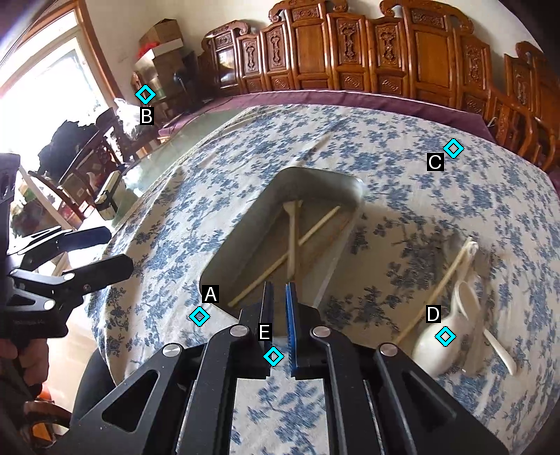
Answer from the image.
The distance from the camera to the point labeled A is 9 in.
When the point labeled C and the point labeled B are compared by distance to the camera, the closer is the point labeled C.
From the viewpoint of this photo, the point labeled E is 8 in away.
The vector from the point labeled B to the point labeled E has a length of 79 in.
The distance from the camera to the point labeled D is 5 in.
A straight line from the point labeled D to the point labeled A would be 11 in long.
